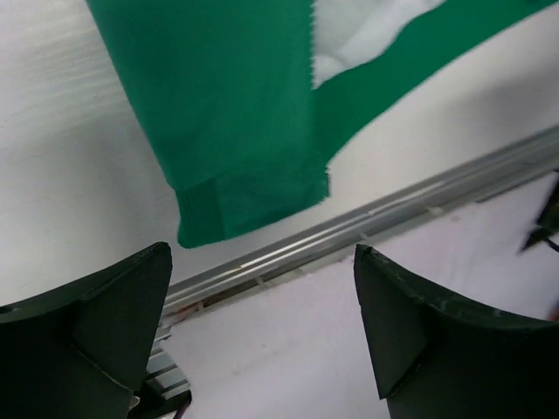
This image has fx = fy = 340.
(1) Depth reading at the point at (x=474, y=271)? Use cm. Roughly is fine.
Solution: 37 cm
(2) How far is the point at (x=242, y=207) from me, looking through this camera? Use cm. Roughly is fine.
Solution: 16 cm
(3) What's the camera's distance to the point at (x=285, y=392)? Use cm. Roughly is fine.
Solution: 38 cm
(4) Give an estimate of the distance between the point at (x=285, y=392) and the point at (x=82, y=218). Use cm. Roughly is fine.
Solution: 31 cm
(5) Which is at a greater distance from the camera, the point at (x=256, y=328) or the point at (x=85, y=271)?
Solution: The point at (x=256, y=328)
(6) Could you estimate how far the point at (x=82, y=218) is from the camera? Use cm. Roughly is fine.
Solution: 18 cm
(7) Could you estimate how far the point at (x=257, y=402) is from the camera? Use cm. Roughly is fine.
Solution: 37 cm
